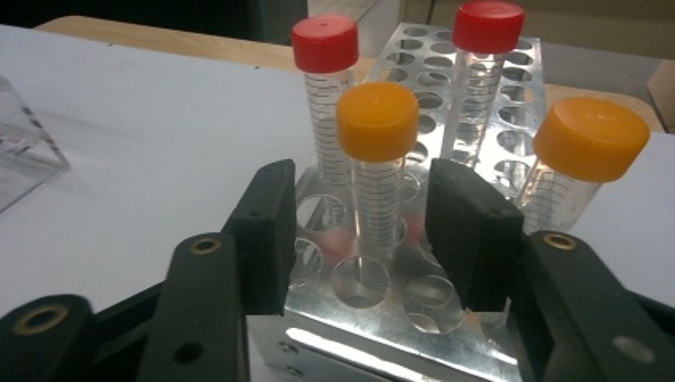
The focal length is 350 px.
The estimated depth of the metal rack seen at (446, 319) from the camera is 10.4 cm.
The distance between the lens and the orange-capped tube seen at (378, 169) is 8.5 cm.
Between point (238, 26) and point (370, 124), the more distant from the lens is point (238, 26).
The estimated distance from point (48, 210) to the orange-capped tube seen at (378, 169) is 25.1 cm.
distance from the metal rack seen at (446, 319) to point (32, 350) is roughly 9.5 cm
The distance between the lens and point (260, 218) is 7.6 cm.
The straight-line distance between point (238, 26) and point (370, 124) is 153.0 cm.
